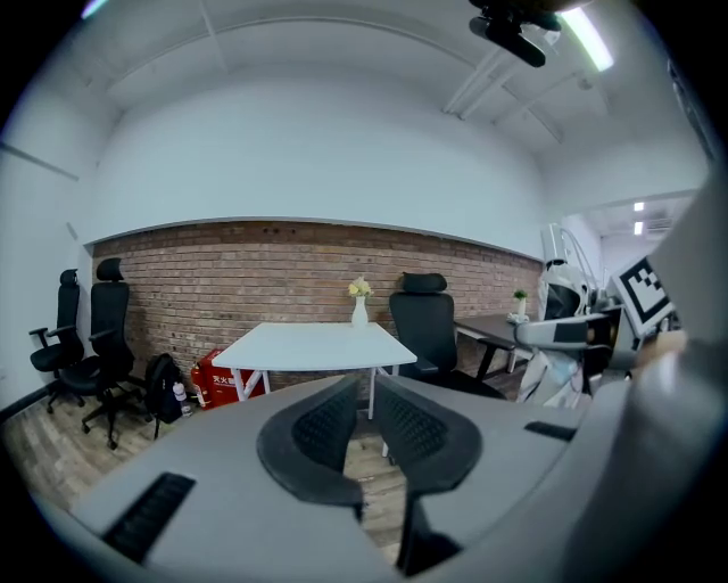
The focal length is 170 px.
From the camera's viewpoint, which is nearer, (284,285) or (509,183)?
(284,285)

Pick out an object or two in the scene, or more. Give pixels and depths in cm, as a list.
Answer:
- black office chair (423, 325): 114.8 cm

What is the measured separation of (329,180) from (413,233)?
74.3cm

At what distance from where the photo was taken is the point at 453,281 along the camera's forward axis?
142.3 centimetres

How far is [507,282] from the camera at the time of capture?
161.5 cm

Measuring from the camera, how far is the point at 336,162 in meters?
0.996

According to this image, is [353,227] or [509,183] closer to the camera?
[353,227]

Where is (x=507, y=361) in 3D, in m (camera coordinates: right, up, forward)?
(1.836, -0.892, 1.724)

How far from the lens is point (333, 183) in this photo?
1007 millimetres

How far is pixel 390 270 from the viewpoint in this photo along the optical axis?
1.282m

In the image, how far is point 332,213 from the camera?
102.3 cm

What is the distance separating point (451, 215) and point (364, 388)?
1559mm

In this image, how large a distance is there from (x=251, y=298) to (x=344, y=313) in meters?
0.665

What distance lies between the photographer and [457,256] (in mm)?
1419

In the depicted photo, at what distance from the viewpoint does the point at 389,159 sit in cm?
107.7

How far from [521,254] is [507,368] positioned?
141.4cm

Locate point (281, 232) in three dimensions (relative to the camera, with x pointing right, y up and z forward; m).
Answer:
(-0.571, 0.409, 1.095)
